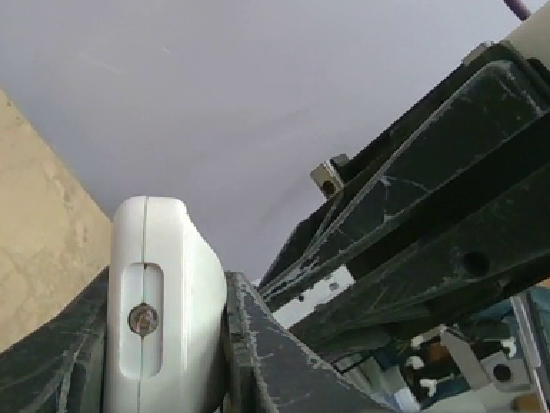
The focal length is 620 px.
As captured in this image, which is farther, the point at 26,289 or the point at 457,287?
the point at 26,289

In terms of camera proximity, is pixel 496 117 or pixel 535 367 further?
pixel 535 367

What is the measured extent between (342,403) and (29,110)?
74.3 centimetres

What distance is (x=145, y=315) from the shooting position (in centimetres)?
10.2

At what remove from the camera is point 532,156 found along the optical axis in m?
0.190

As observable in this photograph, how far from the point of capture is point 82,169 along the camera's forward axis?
2.526ft

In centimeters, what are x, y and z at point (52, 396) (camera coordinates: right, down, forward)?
(-2.7, 2.3, 7.3)

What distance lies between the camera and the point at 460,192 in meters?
0.196

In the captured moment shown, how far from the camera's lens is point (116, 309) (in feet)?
0.338

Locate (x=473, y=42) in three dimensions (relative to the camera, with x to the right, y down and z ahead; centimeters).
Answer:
(23.8, -20.0, 76.3)

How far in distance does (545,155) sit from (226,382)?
0.127m

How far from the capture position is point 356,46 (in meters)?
0.749

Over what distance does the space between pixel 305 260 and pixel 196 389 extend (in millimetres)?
96

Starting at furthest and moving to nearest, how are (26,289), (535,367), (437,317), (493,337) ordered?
(493,337) → (535,367) → (26,289) → (437,317)

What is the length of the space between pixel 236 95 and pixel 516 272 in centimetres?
58.9

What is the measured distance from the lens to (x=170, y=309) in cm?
10.3

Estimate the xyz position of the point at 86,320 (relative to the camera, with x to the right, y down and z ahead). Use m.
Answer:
(-0.033, 0.020, 0.105)

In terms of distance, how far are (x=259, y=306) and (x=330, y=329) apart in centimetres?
7.8

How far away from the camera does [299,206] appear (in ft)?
2.709

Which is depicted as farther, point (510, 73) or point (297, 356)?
point (510, 73)

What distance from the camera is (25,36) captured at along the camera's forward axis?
2.293ft

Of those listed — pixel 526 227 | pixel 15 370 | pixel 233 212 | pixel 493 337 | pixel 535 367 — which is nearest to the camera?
pixel 15 370

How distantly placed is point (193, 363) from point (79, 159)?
709 mm
